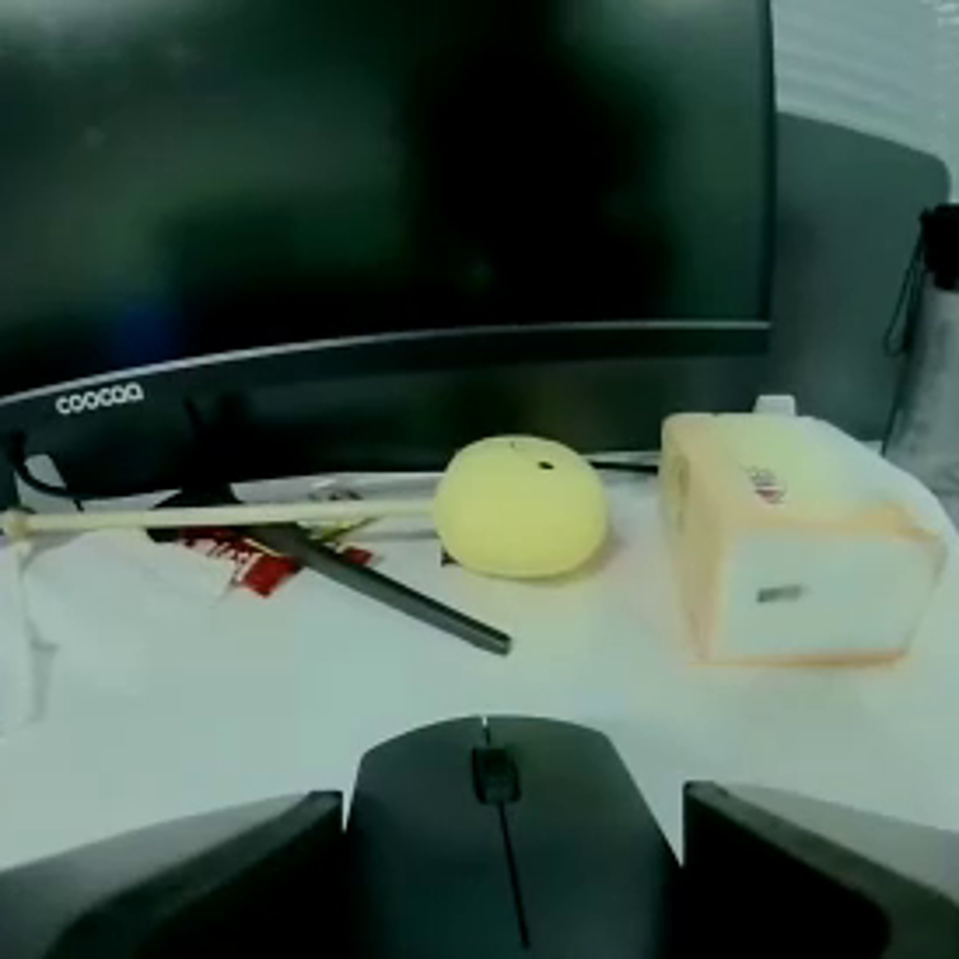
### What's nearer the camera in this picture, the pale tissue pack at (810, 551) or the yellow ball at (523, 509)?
the pale tissue pack

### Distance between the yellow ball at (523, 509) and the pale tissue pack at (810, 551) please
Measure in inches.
around 5 in

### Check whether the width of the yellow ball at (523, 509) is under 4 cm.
no

